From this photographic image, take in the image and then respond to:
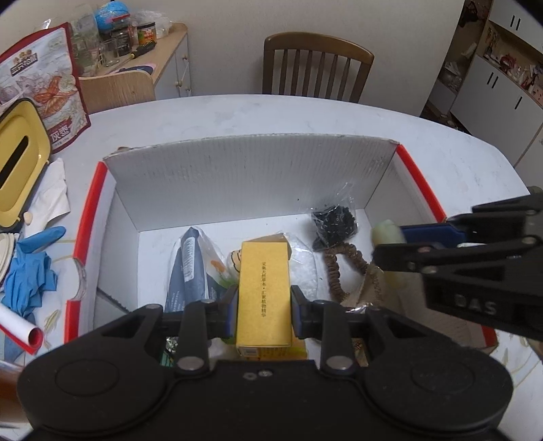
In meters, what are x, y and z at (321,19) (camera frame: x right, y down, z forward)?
(0.227, -0.864, 0.743)

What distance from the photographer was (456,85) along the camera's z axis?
1.73 metres

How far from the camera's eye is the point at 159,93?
0.46 meters

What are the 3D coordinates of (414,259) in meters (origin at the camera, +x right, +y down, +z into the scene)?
(0.081, 0.015, 0.120)

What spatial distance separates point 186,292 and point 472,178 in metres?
0.55

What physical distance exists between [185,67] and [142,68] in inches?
15.50

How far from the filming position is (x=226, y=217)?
0.873 ft

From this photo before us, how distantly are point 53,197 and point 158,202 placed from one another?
207 mm

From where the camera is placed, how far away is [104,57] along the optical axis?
486 mm

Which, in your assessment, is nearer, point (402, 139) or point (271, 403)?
point (271, 403)

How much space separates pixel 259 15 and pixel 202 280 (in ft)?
3.38

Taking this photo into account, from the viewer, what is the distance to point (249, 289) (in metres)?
0.14

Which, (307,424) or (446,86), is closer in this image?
(307,424)

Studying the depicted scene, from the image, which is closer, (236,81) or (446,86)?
(236,81)

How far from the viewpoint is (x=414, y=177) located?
0.20 metres

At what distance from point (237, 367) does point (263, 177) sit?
0.633ft

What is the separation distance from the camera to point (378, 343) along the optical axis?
70 millimetres

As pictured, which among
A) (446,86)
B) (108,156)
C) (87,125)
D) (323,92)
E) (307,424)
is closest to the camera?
(307,424)

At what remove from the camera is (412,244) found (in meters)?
0.13

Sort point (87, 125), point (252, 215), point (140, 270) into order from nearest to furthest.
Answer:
point (140, 270) → point (252, 215) → point (87, 125)

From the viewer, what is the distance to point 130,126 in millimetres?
366

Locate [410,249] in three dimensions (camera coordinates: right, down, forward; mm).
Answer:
(83, 10, 129)

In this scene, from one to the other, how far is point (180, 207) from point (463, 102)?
2850mm
